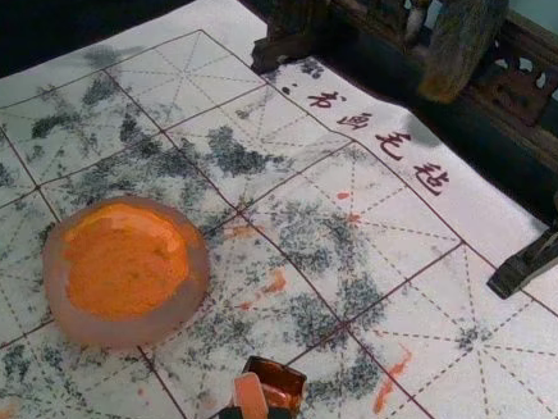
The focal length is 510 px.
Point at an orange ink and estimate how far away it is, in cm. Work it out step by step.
Pixel: (127, 254)
Edges: (68, 261), (187, 261)
Apparent size = 187 - 68 = 119 px
Real size ≈ 6.9 cm
Distance from the camera = focal length × real size / apparent size = 510 × 6.9 / 119 = 29.6 cm
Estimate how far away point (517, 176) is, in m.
0.332
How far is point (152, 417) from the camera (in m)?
0.250
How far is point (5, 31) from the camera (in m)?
0.456
